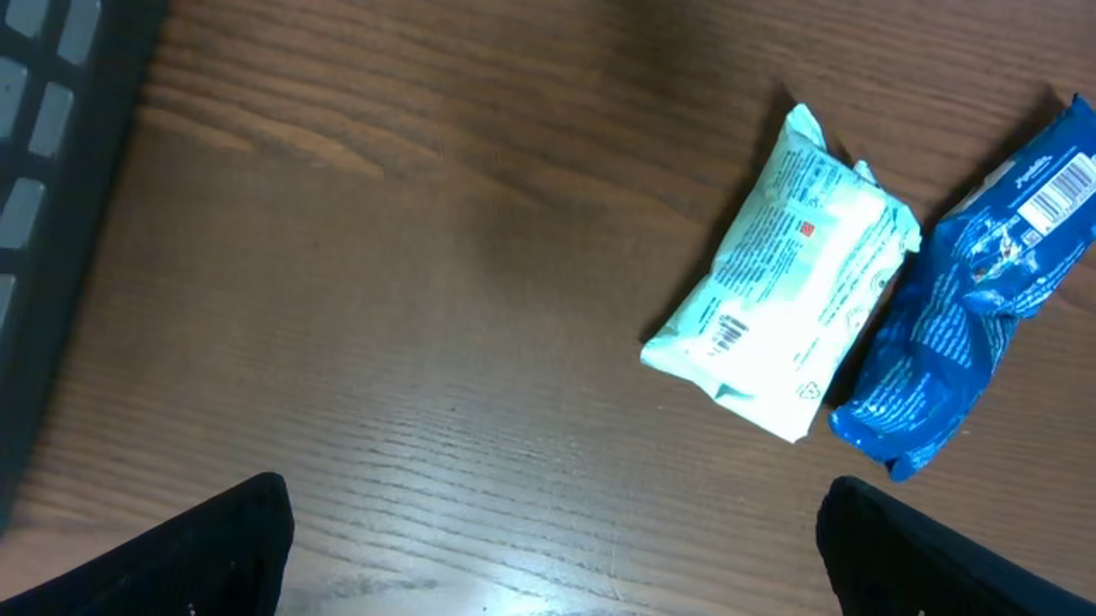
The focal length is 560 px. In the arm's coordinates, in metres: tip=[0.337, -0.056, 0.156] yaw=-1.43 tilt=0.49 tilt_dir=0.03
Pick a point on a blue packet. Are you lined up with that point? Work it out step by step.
Blue packet: at (1014, 236)
Going straight down, the gripper lands at: (528, 392)
Error right in the image ≈ 0.212 m
Error up in the image ≈ 0.072 m
Image right, in the arm's axes = (cos(yaw), sin(yaw)) = (cos(-1.43), sin(-1.43)) = (0.140, -0.990)
Image up, in the arm's axes = (-sin(yaw), cos(yaw)) = (0.990, 0.140)
Move = error right × image right + error up × image up = 0.212 × (0.140, -0.990) + 0.072 × (0.990, 0.140) = (0.101, -0.200) m
New position = tip + move = (0.337, -0.056) + (0.101, -0.200) = (0.438, -0.256) m
Length of the move = √(0.101² + (-0.200)²) = 0.224 m
Lined up (within 0.02 m)? 0.224 ≥ 0.02, so no
